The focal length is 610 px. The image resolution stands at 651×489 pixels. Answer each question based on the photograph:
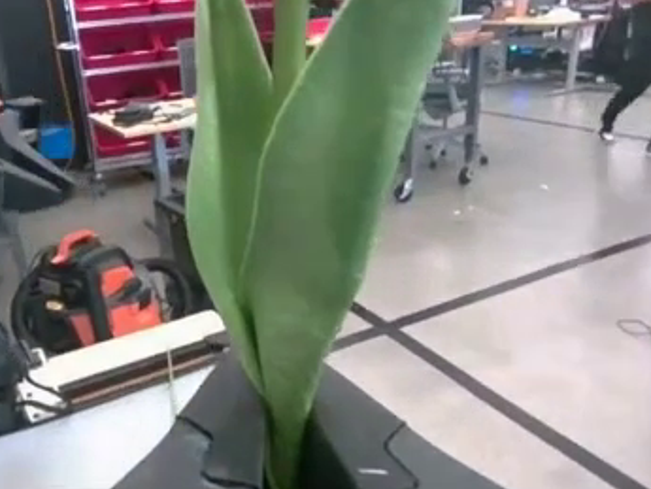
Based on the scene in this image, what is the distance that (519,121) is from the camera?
5884 millimetres

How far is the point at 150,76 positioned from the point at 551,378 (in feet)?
10.78

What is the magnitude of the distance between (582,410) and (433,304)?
0.81 meters

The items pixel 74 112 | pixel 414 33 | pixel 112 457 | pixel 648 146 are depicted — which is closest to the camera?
pixel 414 33

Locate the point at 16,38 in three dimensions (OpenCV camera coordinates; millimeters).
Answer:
(-2146, -1441, 3977)

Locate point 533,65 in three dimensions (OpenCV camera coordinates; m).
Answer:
(2.130, -1.884, 6.948)

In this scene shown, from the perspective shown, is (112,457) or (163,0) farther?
(163,0)

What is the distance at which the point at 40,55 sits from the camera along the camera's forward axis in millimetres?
4090

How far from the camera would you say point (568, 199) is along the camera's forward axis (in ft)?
13.30

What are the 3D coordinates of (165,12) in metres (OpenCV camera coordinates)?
(-1.150, -1.662, 4.276)

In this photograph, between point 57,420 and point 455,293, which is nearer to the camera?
point 57,420

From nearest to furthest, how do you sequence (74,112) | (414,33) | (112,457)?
1. (414,33)
2. (112,457)
3. (74,112)

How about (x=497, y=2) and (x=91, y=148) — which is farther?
(x=497, y=2)

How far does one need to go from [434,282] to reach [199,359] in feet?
7.47

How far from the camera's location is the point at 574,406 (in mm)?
2220

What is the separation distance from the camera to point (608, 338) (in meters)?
2.61

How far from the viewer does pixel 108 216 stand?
3.86m

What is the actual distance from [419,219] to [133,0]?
252.5cm

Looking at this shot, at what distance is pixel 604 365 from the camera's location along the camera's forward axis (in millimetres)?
2448

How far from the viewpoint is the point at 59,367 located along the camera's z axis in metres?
0.89

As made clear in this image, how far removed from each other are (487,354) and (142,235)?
206.3 centimetres

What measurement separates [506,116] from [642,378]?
4.05 metres

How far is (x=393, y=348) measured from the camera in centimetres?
252.7
